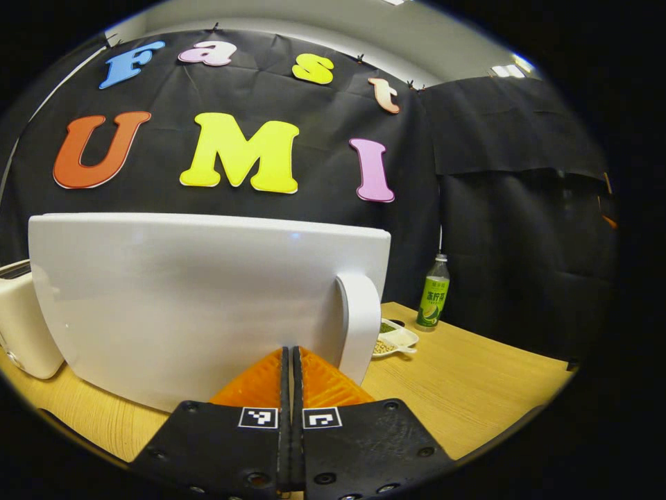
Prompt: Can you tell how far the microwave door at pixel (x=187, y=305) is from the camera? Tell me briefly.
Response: Somewhere near 11 centimeters.

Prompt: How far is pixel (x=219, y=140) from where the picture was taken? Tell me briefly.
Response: Around 48 centimeters.

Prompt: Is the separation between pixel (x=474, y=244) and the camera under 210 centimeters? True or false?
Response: true

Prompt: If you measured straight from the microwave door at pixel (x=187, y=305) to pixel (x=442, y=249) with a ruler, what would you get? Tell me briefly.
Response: That's roughly 102 centimeters.

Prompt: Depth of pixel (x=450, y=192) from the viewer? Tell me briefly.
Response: About 88 centimeters from the camera.

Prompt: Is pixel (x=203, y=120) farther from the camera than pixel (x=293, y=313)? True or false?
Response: true

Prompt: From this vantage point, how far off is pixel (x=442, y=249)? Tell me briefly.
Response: I'd say 94 centimeters.

